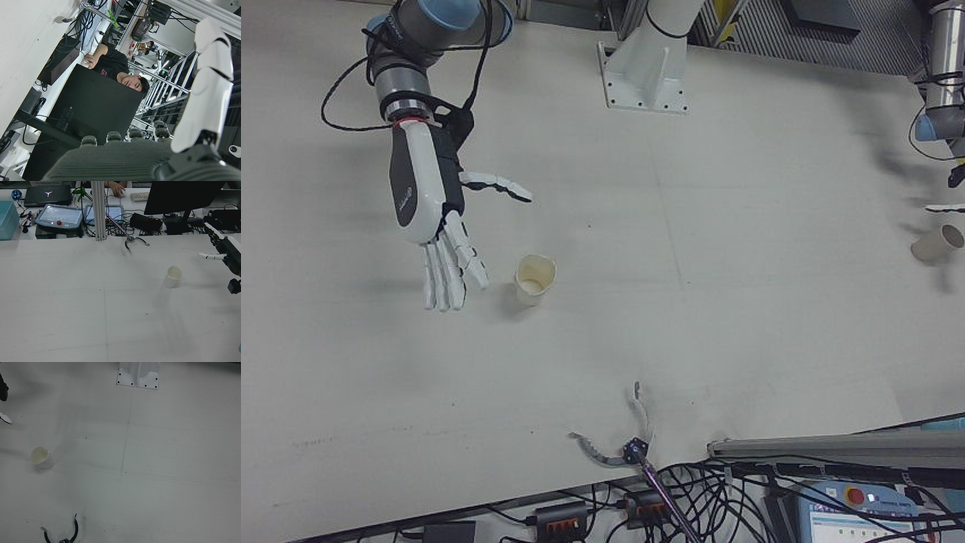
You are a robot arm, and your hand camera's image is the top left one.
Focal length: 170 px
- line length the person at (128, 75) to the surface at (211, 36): 125.8 cm
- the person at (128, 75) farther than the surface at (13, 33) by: 98.5 cm
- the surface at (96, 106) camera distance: 69.2 cm
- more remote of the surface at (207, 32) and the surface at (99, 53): the surface at (99, 53)
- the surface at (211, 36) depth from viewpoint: 9.7 cm
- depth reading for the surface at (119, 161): 9.7 cm
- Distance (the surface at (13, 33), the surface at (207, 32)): 39.4 cm
